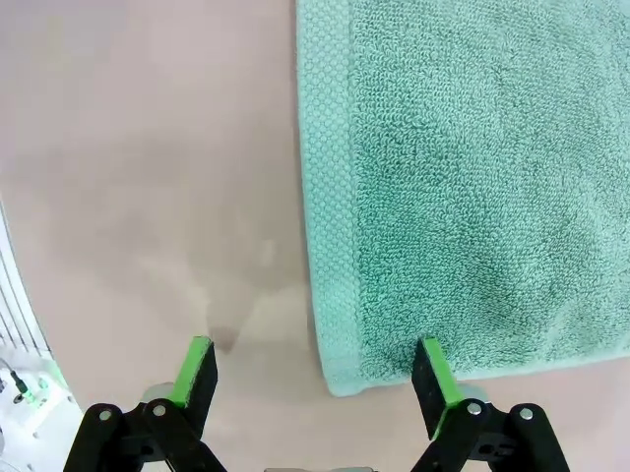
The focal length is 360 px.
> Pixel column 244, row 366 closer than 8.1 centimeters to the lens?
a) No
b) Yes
a
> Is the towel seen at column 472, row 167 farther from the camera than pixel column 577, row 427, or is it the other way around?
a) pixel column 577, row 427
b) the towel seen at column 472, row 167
a
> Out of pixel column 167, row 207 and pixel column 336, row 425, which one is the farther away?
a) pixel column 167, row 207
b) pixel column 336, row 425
b
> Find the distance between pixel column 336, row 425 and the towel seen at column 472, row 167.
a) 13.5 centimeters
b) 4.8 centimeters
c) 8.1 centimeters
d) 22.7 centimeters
a
